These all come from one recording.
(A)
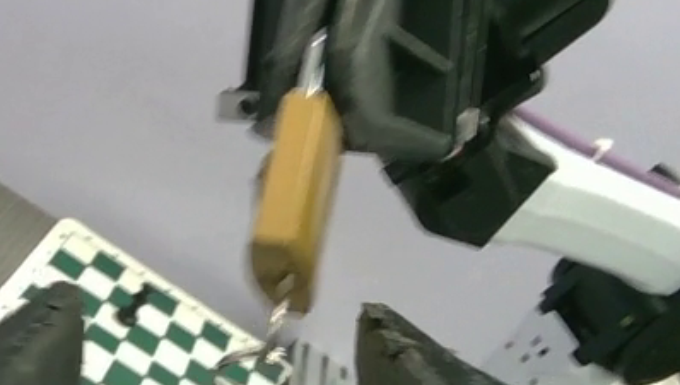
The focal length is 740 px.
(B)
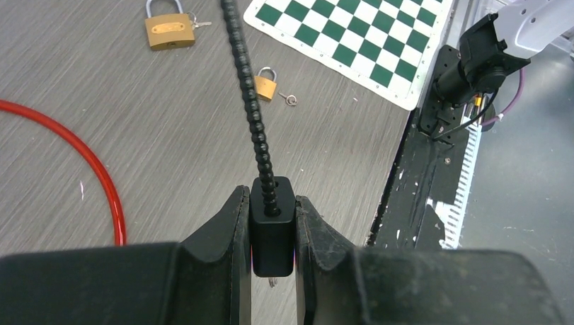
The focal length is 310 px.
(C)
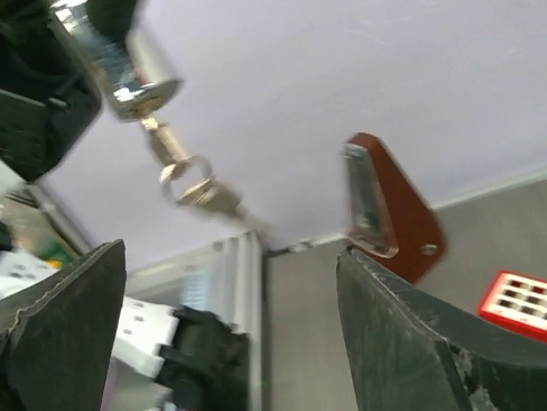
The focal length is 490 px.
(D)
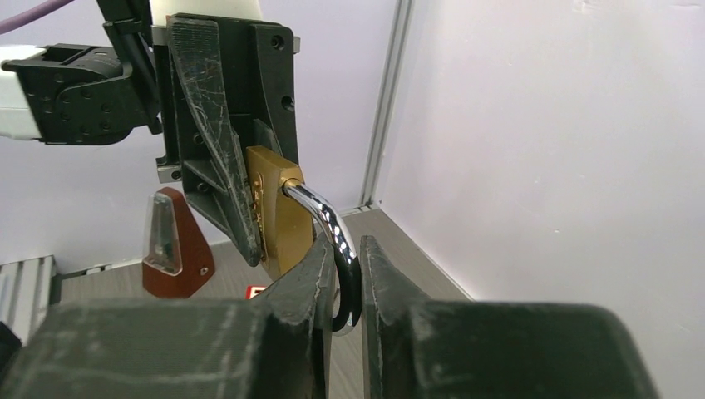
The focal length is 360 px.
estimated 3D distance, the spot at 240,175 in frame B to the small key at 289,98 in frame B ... 0.15 meters
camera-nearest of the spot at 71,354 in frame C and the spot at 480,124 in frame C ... the spot at 71,354 in frame C
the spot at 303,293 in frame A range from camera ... 0.14 meters
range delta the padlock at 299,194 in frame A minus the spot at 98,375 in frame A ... -0.56 meters
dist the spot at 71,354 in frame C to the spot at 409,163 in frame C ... 0.71 meters
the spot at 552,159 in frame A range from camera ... 0.38 meters
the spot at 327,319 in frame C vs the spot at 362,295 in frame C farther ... the spot at 327,319 in frame C
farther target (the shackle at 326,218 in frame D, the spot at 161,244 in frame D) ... the spot at 161,244 in frame D
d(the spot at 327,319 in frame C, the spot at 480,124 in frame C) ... 0.36 meters
